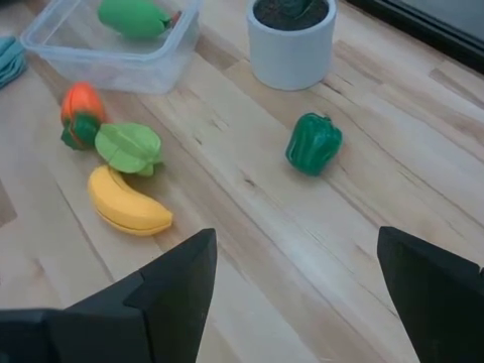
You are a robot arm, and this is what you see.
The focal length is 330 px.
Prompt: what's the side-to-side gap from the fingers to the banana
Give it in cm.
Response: 13 to the left

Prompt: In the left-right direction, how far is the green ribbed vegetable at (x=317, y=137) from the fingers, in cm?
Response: 3 to the right

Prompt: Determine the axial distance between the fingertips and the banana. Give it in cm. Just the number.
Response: 15

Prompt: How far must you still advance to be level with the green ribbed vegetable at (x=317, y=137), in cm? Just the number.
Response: 19

